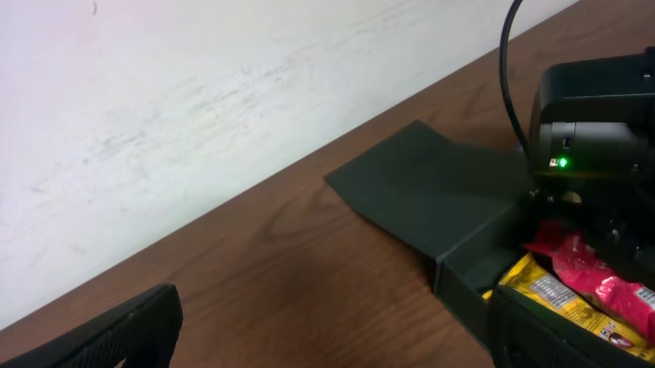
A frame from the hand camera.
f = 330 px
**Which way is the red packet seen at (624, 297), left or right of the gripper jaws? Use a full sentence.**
To grasp the red packet seen at (624, 297), the jaws have to slide right.

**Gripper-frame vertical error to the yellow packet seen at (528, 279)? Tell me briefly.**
Move 17.4 cm down.

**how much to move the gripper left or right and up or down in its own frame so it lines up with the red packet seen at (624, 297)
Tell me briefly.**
Move the gripper 26.9 cm right and 15.3 cm down.

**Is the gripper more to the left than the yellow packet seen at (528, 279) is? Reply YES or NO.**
YES

